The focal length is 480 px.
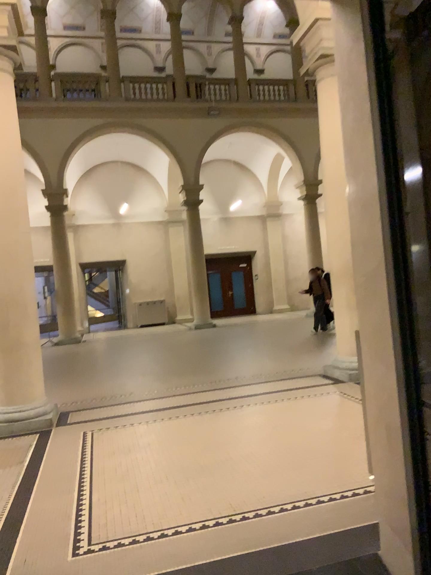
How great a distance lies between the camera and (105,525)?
9.10 feet

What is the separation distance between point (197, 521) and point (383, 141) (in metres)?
2.27

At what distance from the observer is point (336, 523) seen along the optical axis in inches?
102

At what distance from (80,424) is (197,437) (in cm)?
142

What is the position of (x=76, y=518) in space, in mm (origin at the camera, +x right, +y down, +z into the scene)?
(-835, 1434, 2887)

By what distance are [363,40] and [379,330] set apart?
1.20m

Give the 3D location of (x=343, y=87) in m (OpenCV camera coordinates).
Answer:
(0.58, -0.87, 2.16)

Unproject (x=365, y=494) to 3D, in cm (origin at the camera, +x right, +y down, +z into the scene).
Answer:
(90, 127, 285)

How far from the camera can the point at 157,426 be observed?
464 centimetres

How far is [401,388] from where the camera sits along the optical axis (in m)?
1.59

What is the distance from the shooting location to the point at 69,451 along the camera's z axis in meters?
4.10

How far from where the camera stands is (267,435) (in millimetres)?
4082

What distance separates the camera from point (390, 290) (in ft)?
5.03

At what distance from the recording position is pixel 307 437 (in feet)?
12.9

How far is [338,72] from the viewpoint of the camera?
2211 millimetres

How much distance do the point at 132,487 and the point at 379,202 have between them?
2.61m

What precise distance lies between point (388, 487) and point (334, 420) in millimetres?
1987

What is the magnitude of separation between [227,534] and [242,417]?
2.16 meters
